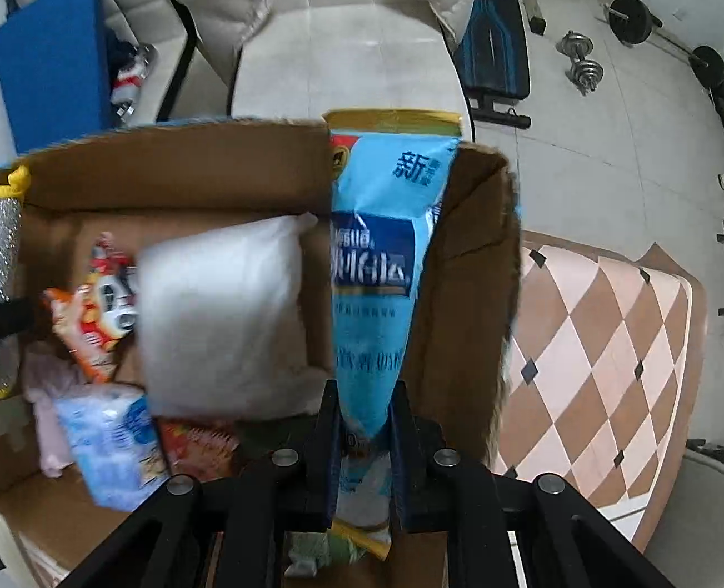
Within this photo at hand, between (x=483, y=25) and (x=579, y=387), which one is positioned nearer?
(x=579, y=387)

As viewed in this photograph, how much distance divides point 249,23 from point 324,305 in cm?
64.7

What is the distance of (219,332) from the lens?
0.494ft

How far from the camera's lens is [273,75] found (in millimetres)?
517

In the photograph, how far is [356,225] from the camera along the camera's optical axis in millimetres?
77

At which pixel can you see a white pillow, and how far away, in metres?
(225, 315), 0.151 metres

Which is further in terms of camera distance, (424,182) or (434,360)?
(434,360)

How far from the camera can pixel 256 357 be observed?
0.505 ft

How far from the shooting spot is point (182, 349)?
0.15m

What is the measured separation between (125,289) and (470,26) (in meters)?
1.18

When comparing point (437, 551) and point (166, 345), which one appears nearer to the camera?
point (437, 551)

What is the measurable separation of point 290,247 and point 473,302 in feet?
0.29

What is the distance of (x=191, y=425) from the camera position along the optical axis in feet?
0.58

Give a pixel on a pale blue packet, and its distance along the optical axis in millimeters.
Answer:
(111,443), 159 millimeters

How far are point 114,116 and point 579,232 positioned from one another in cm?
130.4

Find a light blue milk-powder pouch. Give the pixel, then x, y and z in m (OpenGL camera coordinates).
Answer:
[378,260], at (0.004, 0.008, -0.078)

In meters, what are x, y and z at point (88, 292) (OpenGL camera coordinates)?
(-0.169, 0.002, -0.162)

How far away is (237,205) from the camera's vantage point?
18.5 cm

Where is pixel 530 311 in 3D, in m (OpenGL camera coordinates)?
(0.118, -0.011, -0.218)

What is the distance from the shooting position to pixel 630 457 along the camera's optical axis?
21.8cm
